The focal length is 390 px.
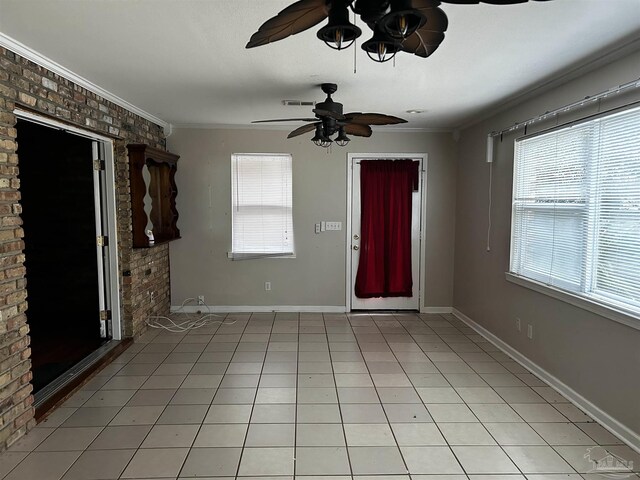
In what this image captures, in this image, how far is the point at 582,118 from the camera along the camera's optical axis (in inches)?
110

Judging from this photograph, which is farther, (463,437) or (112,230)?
(112,230)

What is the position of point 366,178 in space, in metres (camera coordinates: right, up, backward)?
(0.62, 0.82, -5.14)

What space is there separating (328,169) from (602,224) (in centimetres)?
318

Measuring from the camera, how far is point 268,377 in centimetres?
329

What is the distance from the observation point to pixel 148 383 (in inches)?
125

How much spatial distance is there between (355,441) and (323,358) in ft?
4.35

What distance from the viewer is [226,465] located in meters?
2.17

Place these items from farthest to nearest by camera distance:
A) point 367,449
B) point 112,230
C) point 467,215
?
point 467,215, point 112,230, point 367,449

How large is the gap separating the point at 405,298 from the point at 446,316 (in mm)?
579

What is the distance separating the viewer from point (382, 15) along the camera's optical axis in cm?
119

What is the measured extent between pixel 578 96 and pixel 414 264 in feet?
9.39

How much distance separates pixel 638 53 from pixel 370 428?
2.85 m

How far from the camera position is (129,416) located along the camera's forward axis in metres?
2.68

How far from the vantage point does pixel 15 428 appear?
2381 millimetres

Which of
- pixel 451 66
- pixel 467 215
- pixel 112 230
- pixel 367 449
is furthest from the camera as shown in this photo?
pixel 467 215

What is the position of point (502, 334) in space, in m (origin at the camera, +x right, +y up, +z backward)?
(1.87, -0.97, -3.96)

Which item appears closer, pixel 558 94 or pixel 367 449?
pixel 367 449

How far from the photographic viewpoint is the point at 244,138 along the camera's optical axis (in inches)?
199

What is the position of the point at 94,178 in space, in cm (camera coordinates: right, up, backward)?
(-222, 61, -381)

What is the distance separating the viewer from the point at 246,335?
4.35 meters

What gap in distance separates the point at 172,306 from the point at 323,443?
3444 millimetres

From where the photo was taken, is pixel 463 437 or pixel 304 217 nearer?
pixel 463 437
